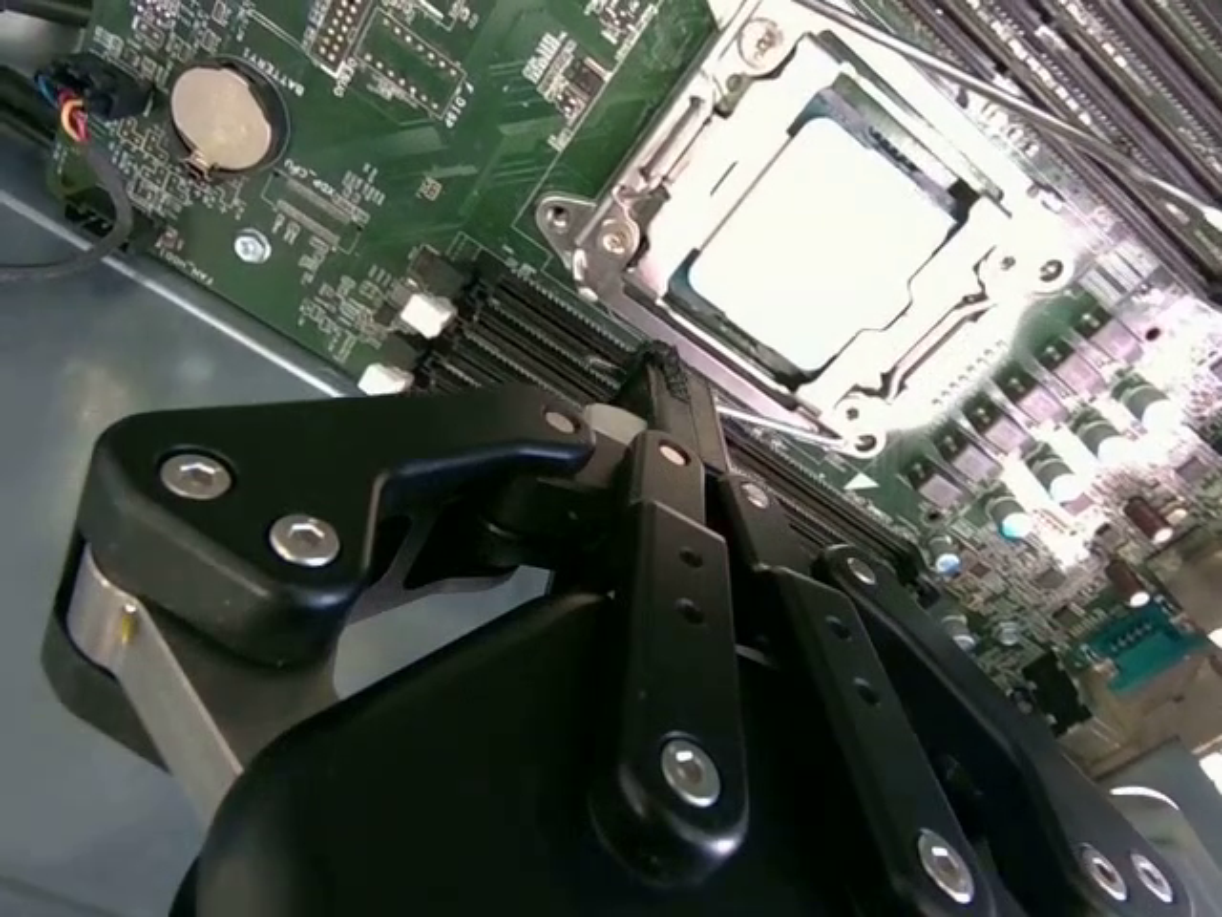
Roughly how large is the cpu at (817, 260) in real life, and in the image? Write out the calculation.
Real size ≈ 4.4 cm
Endpoints: (754, 338), (894, 166)
Size in the image = √((894 - 754)² + (338 - 166)²) = 222 px
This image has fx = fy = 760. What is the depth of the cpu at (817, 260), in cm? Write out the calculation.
Distance = focal length × real size / size in the image = 760 × 4.4 / 222 = 15.1 cm
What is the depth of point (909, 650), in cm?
10.6
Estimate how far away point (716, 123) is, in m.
0.148
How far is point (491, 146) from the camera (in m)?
0.158
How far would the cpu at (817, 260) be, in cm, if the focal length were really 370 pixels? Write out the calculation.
Distance = focal length × real size / size in the image = 370 × 4.4 / 222 = 7.3 cm
